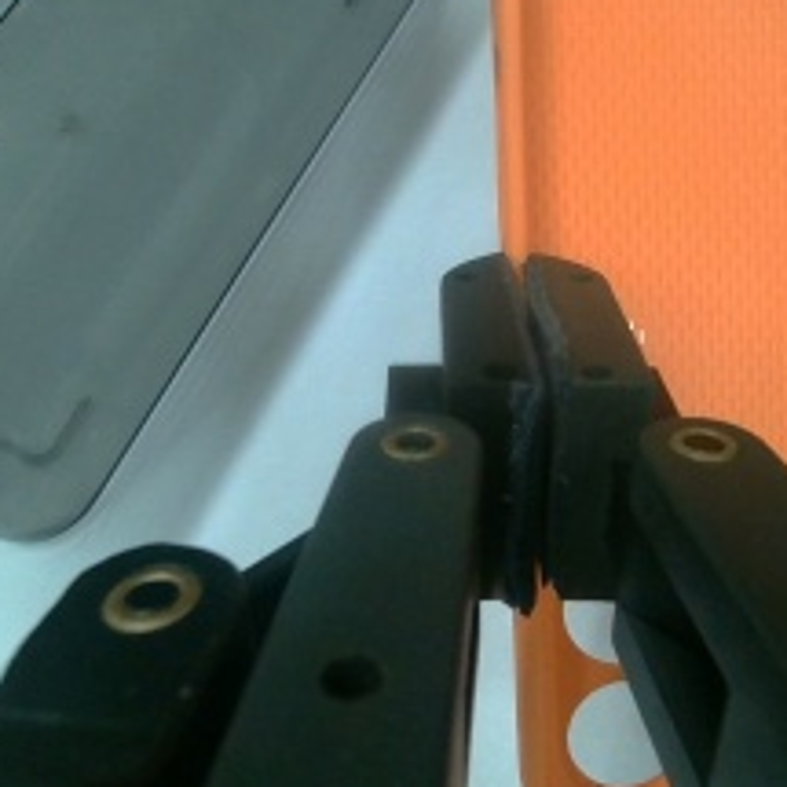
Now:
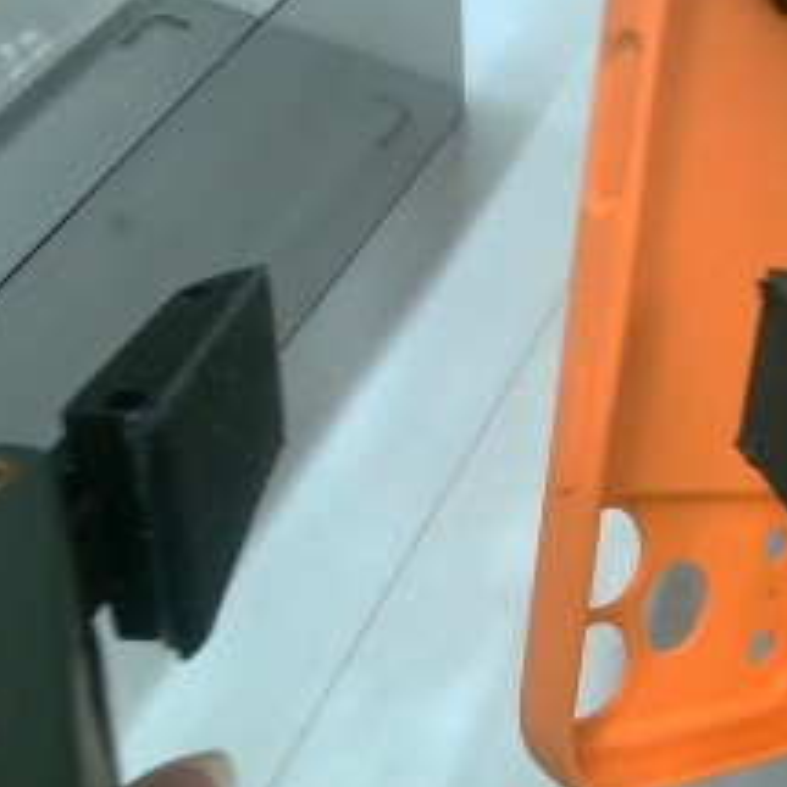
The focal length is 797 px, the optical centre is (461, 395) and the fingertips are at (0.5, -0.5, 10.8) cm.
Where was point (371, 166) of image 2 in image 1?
[339, 31]
